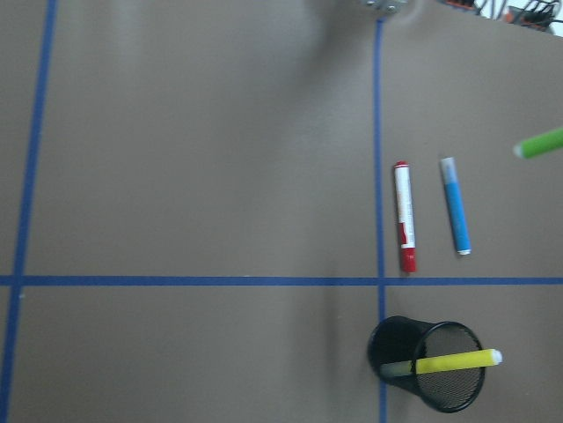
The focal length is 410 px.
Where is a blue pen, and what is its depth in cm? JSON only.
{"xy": [446, 163], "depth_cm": 56.2}
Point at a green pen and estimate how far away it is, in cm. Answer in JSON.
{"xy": [540, 144], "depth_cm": 25.8}
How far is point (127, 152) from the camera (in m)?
0.443
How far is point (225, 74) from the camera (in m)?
0.489
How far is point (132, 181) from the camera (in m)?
0.441
